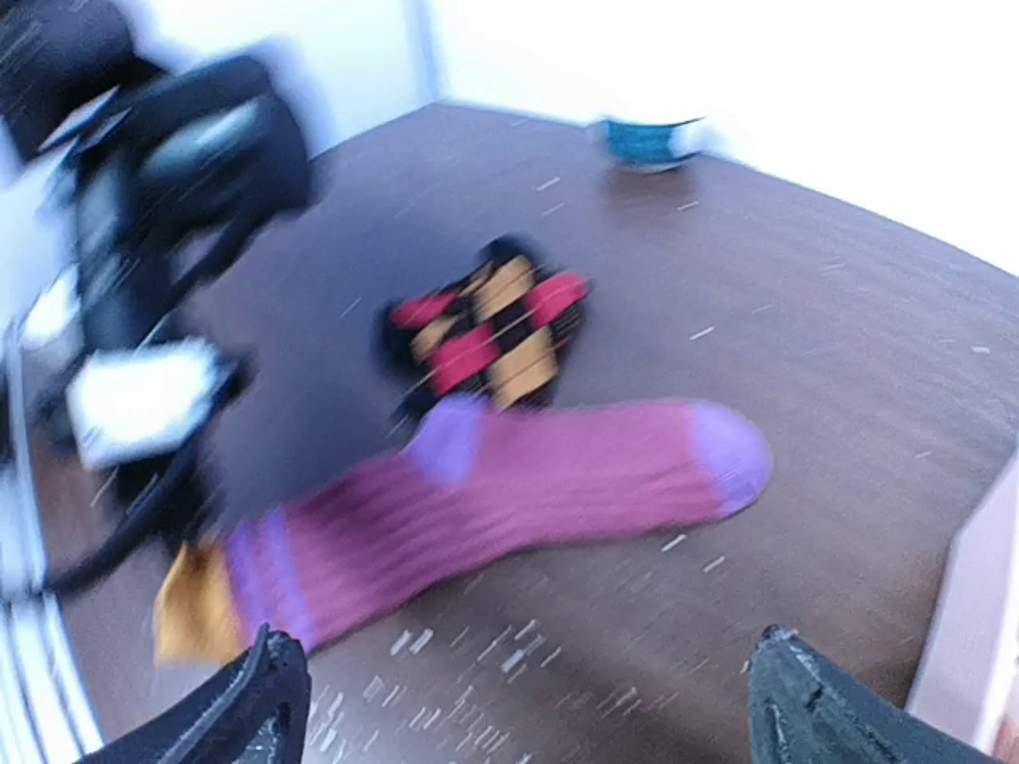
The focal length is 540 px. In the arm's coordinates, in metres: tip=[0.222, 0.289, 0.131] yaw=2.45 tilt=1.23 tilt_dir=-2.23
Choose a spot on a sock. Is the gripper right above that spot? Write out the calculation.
Sock: at (486, 484)
Spot straight below the gripper: (556, 747)
Error right in the image ≈ -0.028 m
Error up in the image ≈ 0.120 m
Image right, in the arm's axes = (cos(yaw), sin(yaw)) = (cos(2.45), sin(2.45)) = (-0.770, 0.638)
Image up, in the arm's axes = (-sin(yaw), cos(yaw)) = (-0.638, -0.770)
Move = error right × image right + error up × image up = -0.028 × (-0.770, 0.638) + 0.120 × (-0.638, -0.770) = (-0.055, -0.110) m
Goal = tip + move = (0.222, 0.289) + (-0.055, -0.110) = (0.167, 0.179) m
Length of the move = √((-0.055)² + (-0.110)²) = 0.123 m
Lined up (within 0.02 m)? 0.123 ≥ 0.02, so no
